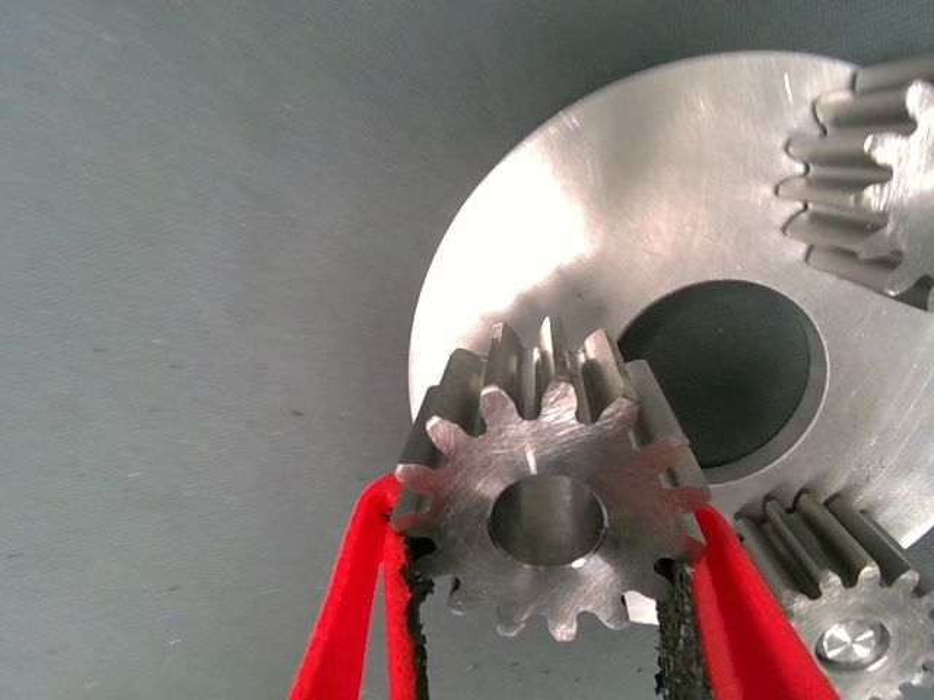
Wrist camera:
Q1. Starting at the toothed steel gear located at x=867, y=185 in the picture, which horizontal direction leads away from the small silvery planetary gear located at x=549, y=495, left or right?
A1. right

Q2. Would it be a mistake to describe the toothed steel gear located at x=867, y=185 as being to the left of the small silvery planetary gear located at x=549, y=495 in this photo?
A2. yes

